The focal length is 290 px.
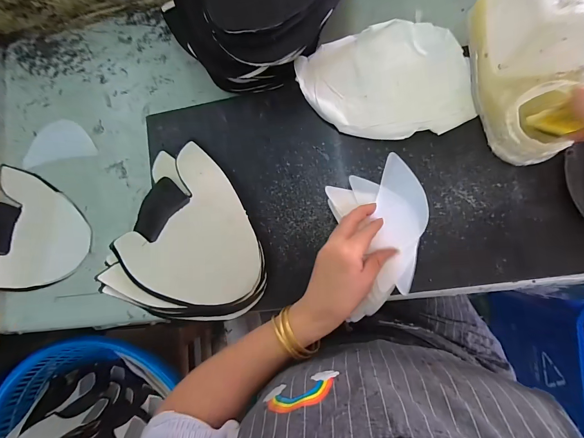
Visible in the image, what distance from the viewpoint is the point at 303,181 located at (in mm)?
384

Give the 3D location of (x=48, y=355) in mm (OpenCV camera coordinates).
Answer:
(-600, 337, 711)

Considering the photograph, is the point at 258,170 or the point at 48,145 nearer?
the point at 258,170

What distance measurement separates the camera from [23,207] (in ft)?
1.600

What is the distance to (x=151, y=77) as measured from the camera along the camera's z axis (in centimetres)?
47.4

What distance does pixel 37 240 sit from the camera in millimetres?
502

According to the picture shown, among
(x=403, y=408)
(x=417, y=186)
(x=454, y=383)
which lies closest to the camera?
(x=403, y=408)

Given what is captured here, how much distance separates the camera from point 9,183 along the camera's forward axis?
0.504 metres

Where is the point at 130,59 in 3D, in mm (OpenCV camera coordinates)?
(-274, -271, 488)

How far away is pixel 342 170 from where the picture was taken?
37.7 centimetres

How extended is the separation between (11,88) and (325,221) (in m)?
0.622

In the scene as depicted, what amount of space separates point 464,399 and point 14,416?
97.6 centimetres

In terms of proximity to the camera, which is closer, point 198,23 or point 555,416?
point 555,416

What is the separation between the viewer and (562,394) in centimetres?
68.2

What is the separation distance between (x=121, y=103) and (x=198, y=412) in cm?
47.2

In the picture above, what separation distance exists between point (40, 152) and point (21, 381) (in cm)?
54.2

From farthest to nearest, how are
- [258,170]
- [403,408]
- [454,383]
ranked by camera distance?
[258,170], [454,383], [403,408]

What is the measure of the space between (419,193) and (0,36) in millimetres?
789

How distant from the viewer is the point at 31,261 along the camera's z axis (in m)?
0.496

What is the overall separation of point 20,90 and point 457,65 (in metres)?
0.713

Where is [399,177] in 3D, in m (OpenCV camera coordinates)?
(0.134, -0.051, 0.359)

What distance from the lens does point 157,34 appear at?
483 mm

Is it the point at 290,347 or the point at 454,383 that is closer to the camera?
the point at 454,383
